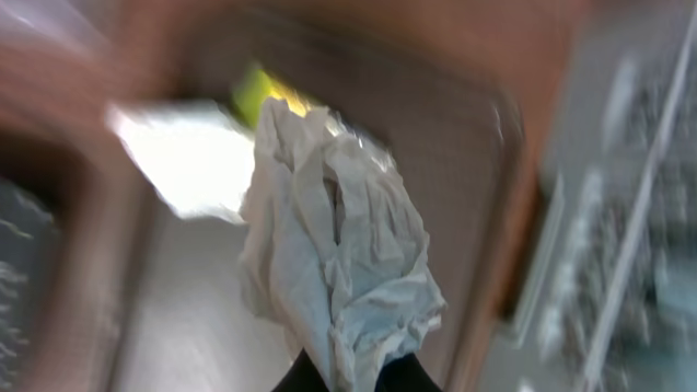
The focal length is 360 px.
Question: Need depth of pixel column 146, row 294 from the camera. Report lengths in centimetres. Digits only.
Answer: 25.8

Question: Say the depth of pixel column 81, row 148. Report lengths in centimetres. Digits only.
Answer: 23.7

Question: How far off is pixel column 146, row 294 from pixel column 648, row 41 in centimetres? Digits only.
Answer: 43.6

Question: What's the distance to pixel column 212, row 284 from the camera position in centimetres? Digits only.
Answer: 27.1

Question: Where along the depth axis is pixel column 487, row 20, counting from the camera in centimetres? Digits only.
Answer: 31.2

Question: Give me the depth of pixel column 240, row 299. Report lengths in centimetres. Digits only.
Answer: 27.9

